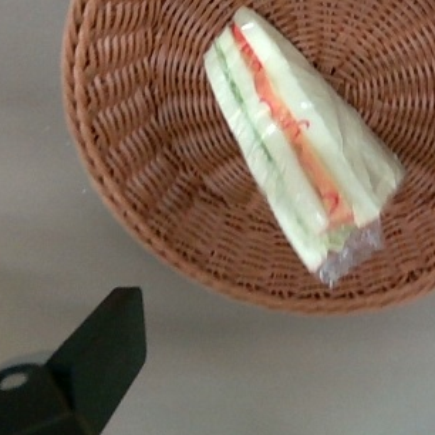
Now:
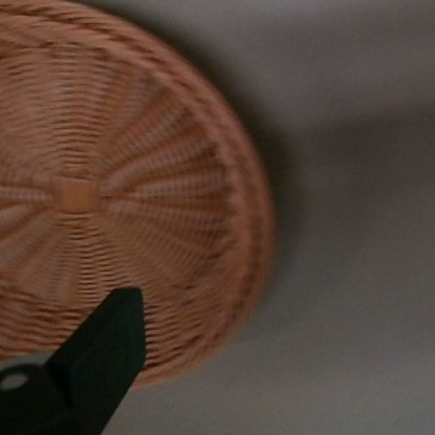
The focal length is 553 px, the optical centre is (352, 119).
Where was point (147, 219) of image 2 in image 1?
[382, 133]
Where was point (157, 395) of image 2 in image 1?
[314, 325]
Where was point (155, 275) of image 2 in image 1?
hidden
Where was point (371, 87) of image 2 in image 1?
out of view
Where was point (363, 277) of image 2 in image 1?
out of view
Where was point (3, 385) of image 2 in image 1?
on the gripper
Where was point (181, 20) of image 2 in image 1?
out of view
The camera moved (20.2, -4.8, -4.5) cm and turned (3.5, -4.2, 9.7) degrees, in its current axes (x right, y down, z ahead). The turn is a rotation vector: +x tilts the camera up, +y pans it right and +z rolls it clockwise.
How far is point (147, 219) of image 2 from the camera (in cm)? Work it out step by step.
In image 1: (382, 133)
Lens distortion: small
Without the rotation = (382, 133) rotated by (-3.5, 4.2, -9.7) degrees = (428, 158)
Parallax in x = 428 − 147 = 281 px
Pixels from centre = 428 − 352 = 76 px
Depth = (focal length × move right − pixels from centre × move ahead) / parallax = (553 × 20.2 − 76 × (-4.5)) / 281 = (11170.6 − (-342)) / 281 = 11512.6 / 281 = 41.0 cm
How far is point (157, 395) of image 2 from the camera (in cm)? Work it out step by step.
In image 1: (314, 325)
Lens distortion: small
Without the rotation = (314, 325) rotated by (-3.5, 4.2, -9.7) degrees = (393, 364)
Parallax in x = 393 − 157 = 236 px
Pixels from centre = 393 − 352 = 41 px
Depth = (focal length × move right − pixels from centre × move ahead) / parallax = (553 × 20.2 − 41 × (-4.5)) / 236 = (11170.6 − (-184.5)) / 236 = 11355.1 / 236 = 48.1 cm
